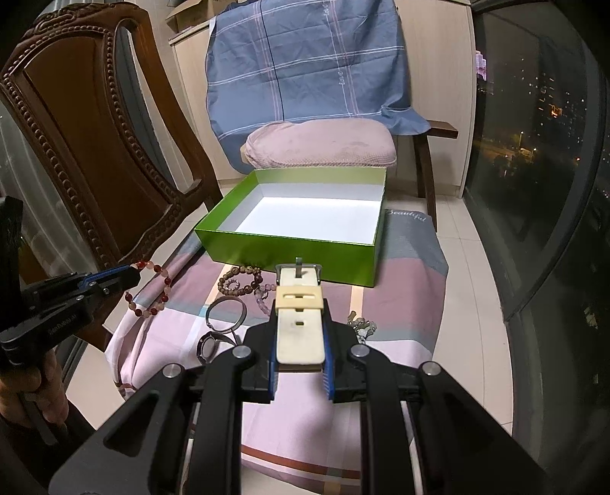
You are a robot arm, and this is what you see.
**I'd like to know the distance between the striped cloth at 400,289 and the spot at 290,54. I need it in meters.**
1.042

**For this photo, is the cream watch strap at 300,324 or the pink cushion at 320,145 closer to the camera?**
cream watch strap

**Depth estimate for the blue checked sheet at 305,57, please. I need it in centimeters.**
77.3

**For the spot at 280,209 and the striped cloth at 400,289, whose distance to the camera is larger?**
spot at 280,209

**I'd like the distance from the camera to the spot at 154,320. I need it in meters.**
0.304

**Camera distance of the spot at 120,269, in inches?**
6.4

